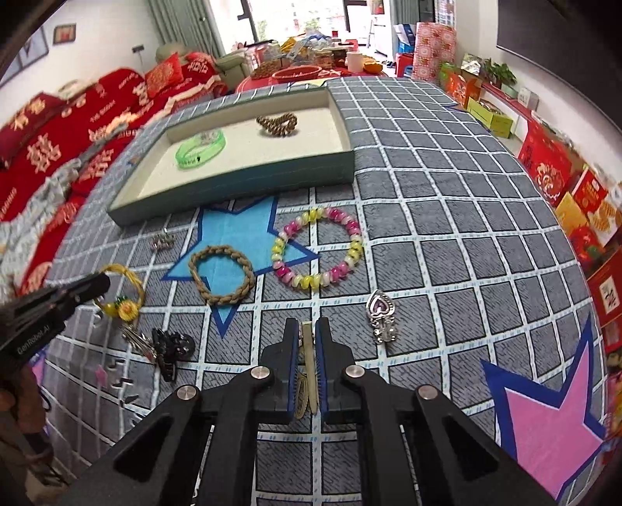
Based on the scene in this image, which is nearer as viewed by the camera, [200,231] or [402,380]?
[402,380]

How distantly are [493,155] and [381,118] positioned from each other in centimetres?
16.5

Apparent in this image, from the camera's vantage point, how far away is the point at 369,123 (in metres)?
0.269

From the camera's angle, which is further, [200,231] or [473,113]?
[473,113]

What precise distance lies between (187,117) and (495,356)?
0.648 meters

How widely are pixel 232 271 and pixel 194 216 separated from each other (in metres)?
0.089

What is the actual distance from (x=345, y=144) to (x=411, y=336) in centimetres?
19.7

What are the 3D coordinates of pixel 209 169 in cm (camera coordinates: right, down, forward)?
(-11.6, -11.8, 25.9)

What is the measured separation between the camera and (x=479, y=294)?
137 millimetres

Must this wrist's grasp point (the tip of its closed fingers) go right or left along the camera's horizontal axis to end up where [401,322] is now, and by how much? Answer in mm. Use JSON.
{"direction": "right", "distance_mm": 60}

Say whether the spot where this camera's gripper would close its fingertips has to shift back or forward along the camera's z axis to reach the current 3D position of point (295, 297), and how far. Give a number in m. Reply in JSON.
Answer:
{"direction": "forward", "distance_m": 0.031}

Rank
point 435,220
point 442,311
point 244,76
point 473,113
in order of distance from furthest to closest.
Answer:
point 244,76 > point 473,113 > point 435,220 > point 442,311

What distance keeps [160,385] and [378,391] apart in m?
0.155

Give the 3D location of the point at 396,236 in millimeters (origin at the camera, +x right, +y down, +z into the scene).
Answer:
(70, -22, 172)

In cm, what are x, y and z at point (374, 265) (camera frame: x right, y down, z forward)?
(4.9, -0.1, 16.3)

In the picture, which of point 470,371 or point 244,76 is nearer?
point 470,371

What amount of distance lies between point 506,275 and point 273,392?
7.36 inches

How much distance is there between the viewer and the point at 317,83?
0.405 metres

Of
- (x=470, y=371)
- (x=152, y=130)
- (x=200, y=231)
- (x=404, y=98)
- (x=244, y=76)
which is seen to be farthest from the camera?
(x=244, y=76)

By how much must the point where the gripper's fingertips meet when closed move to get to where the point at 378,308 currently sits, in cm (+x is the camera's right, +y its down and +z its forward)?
(4.5, -1.0, 1.4)

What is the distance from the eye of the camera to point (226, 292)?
0.555 ft

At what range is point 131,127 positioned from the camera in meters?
0.918

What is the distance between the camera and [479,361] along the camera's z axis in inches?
4.50

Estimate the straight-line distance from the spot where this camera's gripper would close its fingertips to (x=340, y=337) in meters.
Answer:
0.025

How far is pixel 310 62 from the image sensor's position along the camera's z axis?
2.937 ft

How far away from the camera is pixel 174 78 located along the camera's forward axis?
4.503 ft

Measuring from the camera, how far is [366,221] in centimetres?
18.5
